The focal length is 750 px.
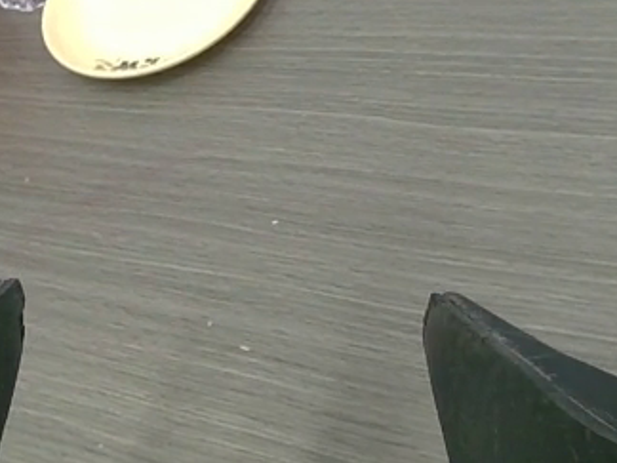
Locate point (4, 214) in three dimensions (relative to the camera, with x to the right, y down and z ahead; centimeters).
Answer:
(-16.8, -0.9, 39.8)

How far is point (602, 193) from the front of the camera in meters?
0.324

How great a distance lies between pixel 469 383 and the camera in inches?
4.90

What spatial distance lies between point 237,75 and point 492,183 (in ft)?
0.508

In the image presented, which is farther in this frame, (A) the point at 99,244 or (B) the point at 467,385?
(A) the point at 99,244

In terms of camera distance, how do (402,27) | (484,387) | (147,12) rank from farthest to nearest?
1. (147,12)
2. (402,27)
3. (484,387)

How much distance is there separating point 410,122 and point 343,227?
6.4 centimetres

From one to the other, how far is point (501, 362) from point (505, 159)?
24.7cm

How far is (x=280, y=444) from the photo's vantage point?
0.299 m

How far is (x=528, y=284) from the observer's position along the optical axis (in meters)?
0.310

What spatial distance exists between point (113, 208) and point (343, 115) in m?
0.128

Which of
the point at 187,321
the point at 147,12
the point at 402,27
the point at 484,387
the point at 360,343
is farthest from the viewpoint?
the point at 147,12

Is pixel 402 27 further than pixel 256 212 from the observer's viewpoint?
Yes

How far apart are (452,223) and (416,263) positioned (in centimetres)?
2.5

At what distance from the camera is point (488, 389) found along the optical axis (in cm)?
11.5

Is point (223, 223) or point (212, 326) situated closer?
point (212, 326)

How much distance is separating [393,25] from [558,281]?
168 mm

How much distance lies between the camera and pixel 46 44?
1.430ft

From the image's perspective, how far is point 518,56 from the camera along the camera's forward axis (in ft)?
1.218

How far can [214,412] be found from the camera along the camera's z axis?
312mm

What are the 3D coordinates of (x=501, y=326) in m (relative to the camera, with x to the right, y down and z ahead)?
(0.030, 0.015, 0.121)

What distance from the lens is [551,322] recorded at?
0.985ft

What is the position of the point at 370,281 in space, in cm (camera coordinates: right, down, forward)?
(2.6, 2.1, 32.7)
